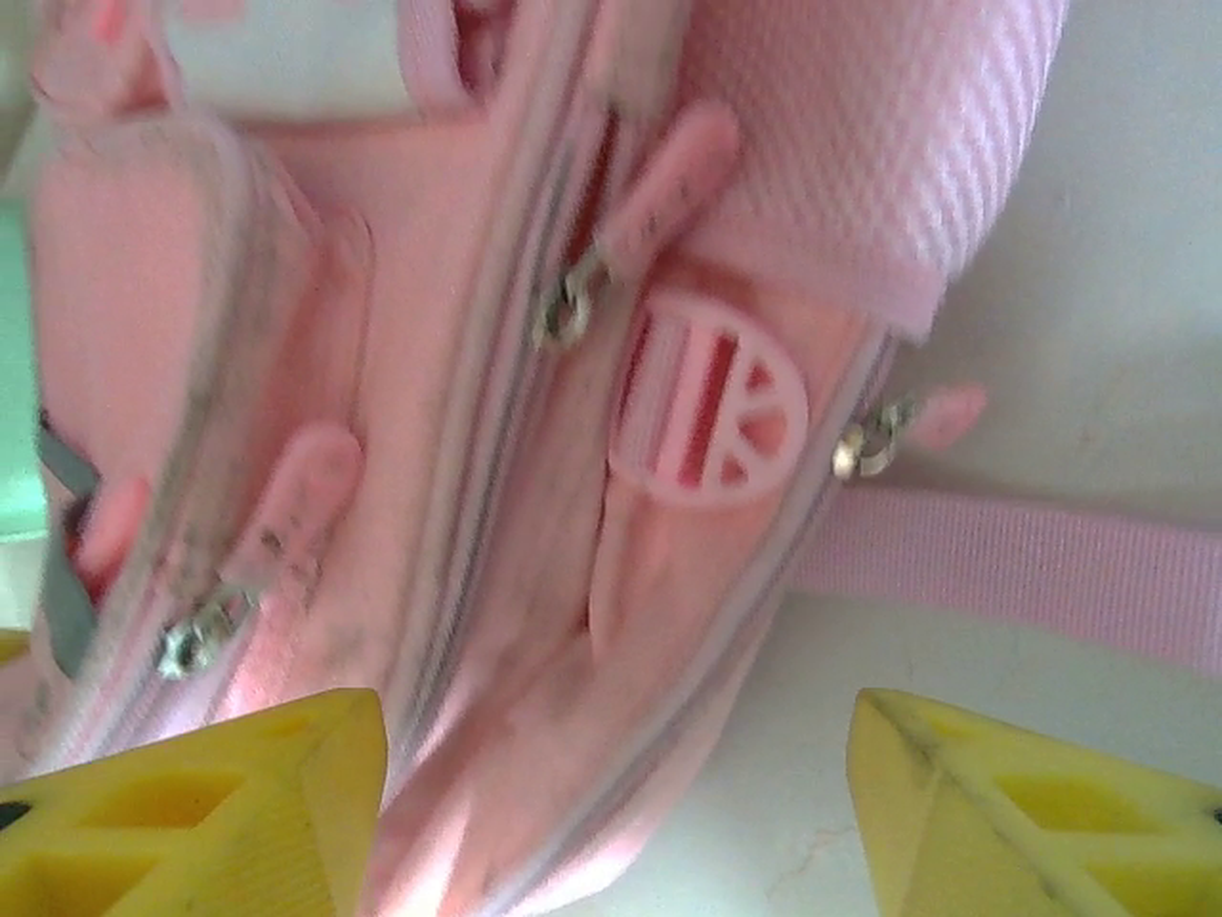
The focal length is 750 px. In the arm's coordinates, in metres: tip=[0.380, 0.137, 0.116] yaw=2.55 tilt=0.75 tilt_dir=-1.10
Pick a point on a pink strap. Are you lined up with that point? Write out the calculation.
Pink strap: at (1032, 564)
Spot straight below the gripper: (897, 563)
Offset right in the image ~ 0.027 m
Offset up in the image ~ 0.005 m
Image right, in the arm's axes = (cos(yaw), sin(yaw)) = (cos(2.55), sin(2.55)) = (-0.830, 0.558)
Image up, in the arm's axes = (-sin(yaw), cos(yaw)) = (-0.558, -0.830)
Move = offset right * image right + offset up * image up = 0.027 * (-0.830, 0.558) + 0.005 * (-0.558, -0.830) = (-0.025, 0.011) m
Goal = tip + move = (0.380, 0.137) + (-0.025, 0.011) = (0.355, 0.148) m
Distance to move = sqrt((-0.025)**2 + 0.011**2) = 0.027 m
Lined up (within 0.02 m)? 0.027 >= 0.02, so no
